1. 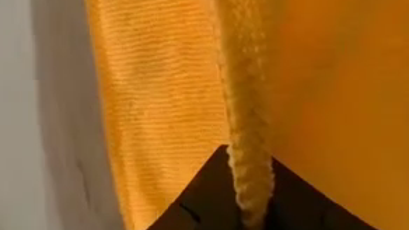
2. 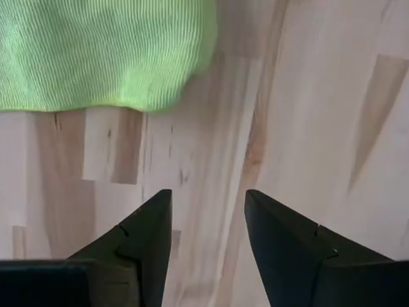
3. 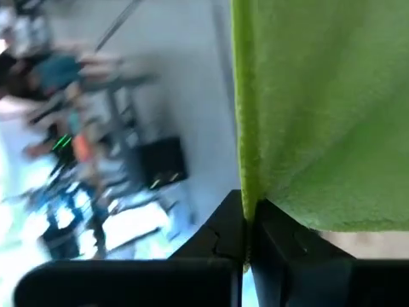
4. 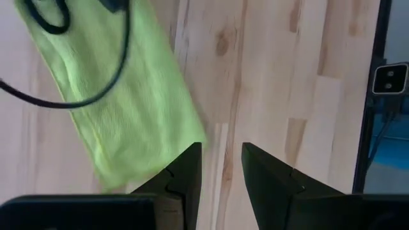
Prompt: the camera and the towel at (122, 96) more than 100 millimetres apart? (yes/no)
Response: Yes.

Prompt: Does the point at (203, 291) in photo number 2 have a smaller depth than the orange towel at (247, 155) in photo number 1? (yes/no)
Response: No.

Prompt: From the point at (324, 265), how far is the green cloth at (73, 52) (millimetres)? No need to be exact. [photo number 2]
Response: 209 millimetres.

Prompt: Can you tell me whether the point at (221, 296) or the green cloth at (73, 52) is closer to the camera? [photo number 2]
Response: The green cloth at (73, 52).

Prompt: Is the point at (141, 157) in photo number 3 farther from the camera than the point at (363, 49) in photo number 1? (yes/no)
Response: Yes.

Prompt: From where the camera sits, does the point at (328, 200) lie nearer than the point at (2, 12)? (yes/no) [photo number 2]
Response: No.

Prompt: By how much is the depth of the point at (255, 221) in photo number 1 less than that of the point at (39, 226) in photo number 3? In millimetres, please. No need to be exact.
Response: 3148 millimetres.

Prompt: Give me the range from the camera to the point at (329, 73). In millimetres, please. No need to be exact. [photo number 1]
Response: 144 millimetres.

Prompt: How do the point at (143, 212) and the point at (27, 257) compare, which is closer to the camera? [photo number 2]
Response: The point at (143, 212).

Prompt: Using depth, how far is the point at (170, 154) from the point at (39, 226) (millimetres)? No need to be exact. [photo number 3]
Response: 1702 millimetres.

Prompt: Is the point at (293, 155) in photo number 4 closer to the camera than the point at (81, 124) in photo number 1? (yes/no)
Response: No.

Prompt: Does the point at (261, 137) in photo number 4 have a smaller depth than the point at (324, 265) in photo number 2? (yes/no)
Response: No.

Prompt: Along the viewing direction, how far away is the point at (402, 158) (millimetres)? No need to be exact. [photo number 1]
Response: 146 millimetres.

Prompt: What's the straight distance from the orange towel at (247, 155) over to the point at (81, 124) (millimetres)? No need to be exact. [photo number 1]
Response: 115 millimetres.

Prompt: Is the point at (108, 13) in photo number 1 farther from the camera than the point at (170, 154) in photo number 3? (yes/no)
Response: No.

